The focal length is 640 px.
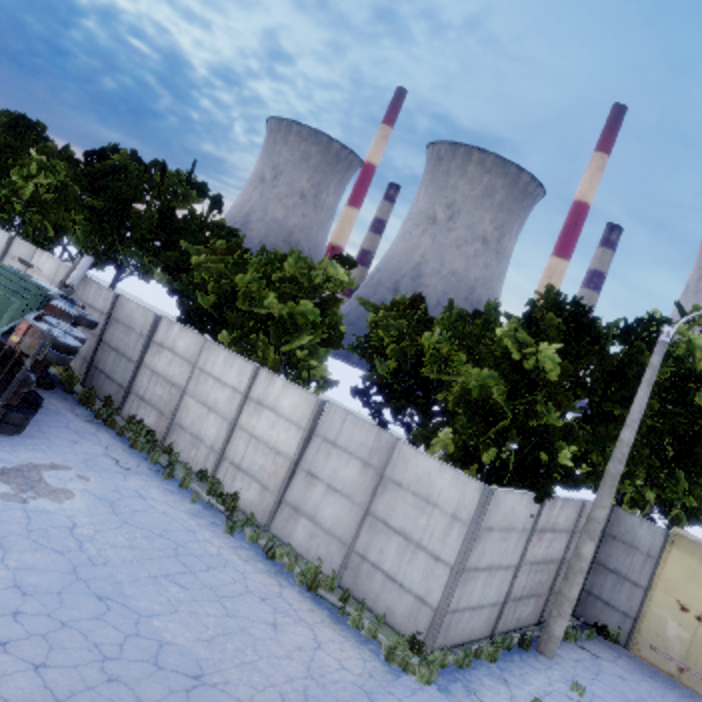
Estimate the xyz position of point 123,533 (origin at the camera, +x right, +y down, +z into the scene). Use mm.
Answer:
(-4693, 3780, 14341)

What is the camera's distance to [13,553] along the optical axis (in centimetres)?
1201

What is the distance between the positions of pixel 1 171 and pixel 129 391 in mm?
28264

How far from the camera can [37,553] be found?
484 inches

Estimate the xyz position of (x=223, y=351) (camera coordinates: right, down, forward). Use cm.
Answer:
(-385, -5, 2039)

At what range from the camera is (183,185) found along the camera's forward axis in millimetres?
32959

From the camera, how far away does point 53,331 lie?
1756 cm

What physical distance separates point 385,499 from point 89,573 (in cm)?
632

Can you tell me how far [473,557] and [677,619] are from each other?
342 inches

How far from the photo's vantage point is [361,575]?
15358mm

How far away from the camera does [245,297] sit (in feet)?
74.1

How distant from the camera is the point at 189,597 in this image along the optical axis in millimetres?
12705

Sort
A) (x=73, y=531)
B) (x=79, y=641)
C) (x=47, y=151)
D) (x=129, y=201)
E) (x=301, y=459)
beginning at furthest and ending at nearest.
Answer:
(x=47, y=151) → (x=129, y=201) → (x=301, y=459) → (x=73, y=531) → (x=79, y=641)

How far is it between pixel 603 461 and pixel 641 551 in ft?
9.70

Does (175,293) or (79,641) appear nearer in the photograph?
(79,641)

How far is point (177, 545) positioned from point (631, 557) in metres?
13.4

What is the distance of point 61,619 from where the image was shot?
10.6 meters

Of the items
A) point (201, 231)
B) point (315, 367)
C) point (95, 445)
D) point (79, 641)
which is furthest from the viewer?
point (201, 231)

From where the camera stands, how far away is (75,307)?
76.5 ft

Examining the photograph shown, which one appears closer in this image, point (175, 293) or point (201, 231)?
point (175, 293)

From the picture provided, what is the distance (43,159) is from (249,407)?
26.9 m

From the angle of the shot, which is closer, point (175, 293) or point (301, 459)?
point (301, 459)

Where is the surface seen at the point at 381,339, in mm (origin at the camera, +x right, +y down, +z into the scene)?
(1082, -431, 21150)
